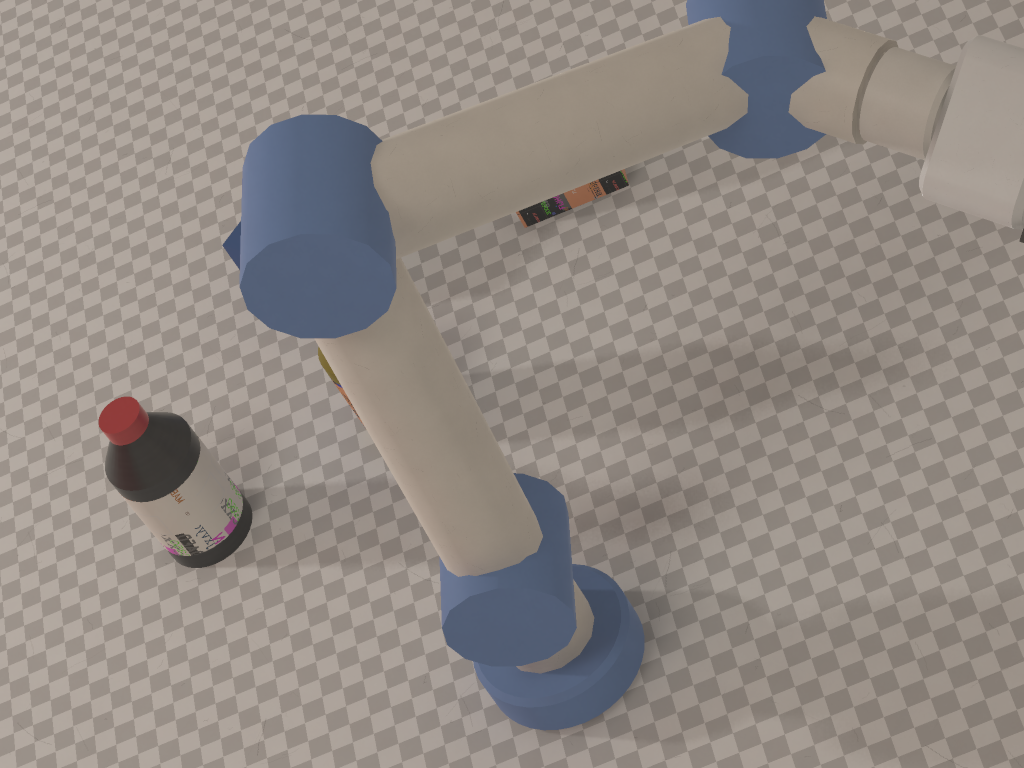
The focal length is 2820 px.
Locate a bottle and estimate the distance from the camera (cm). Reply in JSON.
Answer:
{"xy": [174, 483], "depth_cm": 184.5}

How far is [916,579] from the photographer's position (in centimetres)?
167.9

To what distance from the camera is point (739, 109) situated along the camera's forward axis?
153.9 centimetres

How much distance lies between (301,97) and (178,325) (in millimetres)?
222

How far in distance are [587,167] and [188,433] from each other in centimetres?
46.6

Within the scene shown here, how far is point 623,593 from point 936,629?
19.3 cm

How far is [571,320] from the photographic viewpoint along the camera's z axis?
1.92 metres

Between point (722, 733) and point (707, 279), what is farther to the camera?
point (707, 279)

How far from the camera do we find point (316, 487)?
6.276ft

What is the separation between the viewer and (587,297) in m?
1.93

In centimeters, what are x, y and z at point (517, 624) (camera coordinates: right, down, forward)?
(0.3, 14.0, 163.8)

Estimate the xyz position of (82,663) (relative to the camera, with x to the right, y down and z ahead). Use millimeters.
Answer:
(-289, 188, 1896)

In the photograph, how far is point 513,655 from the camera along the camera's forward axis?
1661 mm

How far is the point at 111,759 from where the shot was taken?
1834 mm

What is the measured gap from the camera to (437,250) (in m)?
2.01

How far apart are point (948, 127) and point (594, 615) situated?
15.37 inches

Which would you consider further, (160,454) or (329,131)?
(160,454)

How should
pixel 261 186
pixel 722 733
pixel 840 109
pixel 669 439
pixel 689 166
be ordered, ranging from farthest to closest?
pixel 689 166, pixel 669 439, pixel 722 733, pixel 840 109, pixel 261 186
